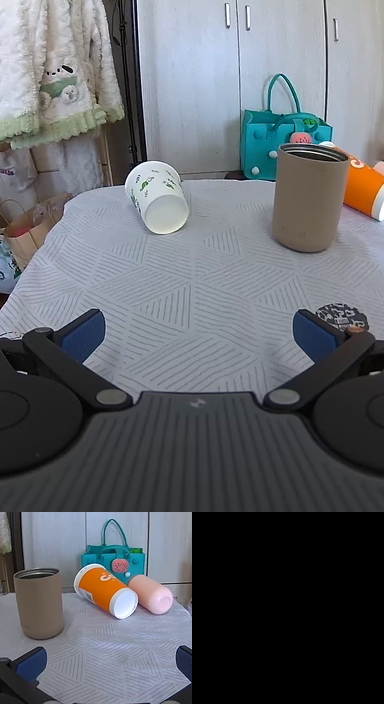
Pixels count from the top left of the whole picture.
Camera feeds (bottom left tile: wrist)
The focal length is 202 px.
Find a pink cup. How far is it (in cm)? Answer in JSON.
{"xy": [151, 594], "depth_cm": 38.7}
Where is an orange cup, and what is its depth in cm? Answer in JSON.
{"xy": [105, 590], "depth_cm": 38.1}
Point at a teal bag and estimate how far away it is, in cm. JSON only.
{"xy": [112, 560], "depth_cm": 89.2}
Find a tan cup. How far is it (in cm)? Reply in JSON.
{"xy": [38, 603], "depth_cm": 27.9}
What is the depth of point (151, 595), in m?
0.386
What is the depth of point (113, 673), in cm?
24.2
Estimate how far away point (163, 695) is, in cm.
20.5
